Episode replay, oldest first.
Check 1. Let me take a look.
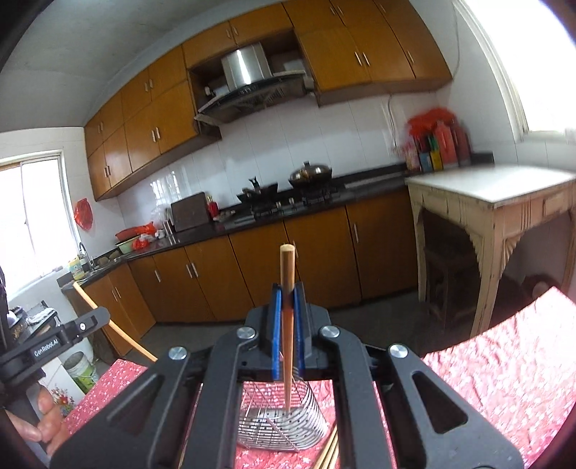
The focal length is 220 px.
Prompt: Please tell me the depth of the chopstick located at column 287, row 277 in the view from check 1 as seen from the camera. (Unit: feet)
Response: 0.3 feet

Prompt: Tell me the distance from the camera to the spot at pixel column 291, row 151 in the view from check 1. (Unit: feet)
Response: 5.7 feet

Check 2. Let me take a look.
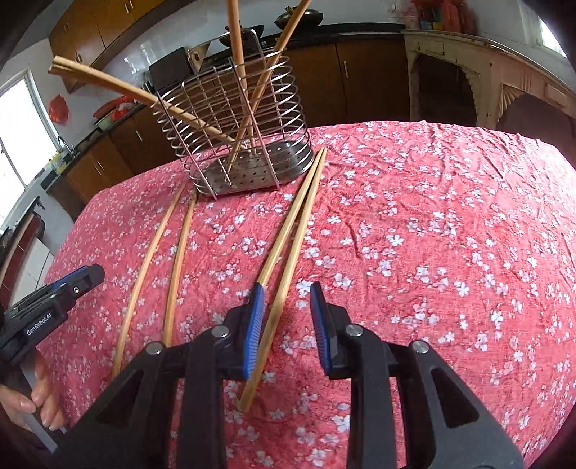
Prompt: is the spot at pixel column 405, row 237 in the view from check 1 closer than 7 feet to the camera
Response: yes

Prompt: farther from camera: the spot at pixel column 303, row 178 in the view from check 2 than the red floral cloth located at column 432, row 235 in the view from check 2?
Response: yes

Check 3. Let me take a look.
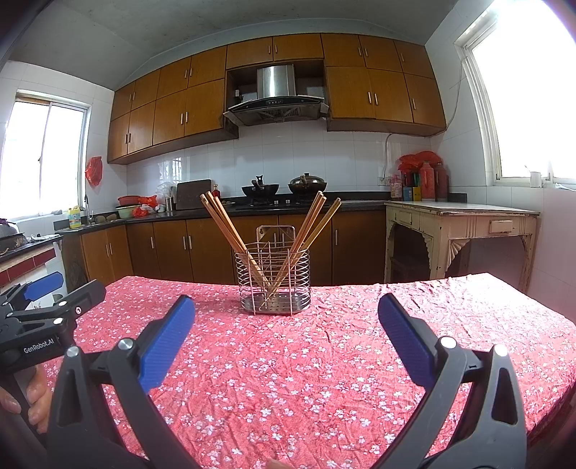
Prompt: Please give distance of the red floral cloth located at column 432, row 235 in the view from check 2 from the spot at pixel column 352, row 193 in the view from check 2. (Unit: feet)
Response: 0.3 feet

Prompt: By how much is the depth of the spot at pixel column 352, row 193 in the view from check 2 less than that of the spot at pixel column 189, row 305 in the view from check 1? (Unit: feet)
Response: 4.7 feet

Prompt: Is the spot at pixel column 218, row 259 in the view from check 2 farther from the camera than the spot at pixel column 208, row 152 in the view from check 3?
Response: no

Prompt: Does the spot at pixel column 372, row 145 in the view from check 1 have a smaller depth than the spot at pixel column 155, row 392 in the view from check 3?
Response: no

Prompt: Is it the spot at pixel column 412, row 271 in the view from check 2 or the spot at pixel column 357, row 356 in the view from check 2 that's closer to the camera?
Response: the spot at pixel column 357, row 356 in the view from check 2

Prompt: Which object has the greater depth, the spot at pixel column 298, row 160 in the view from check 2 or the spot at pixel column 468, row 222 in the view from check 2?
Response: the spot at pixel column 298, row 160 in the view from check 2

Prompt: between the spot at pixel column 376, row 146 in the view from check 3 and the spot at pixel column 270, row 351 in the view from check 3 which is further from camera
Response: the spot at pixel column 376, row 146 in the view from check 3

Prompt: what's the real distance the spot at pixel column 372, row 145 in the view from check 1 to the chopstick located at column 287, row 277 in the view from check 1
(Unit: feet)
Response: 6.0 feet

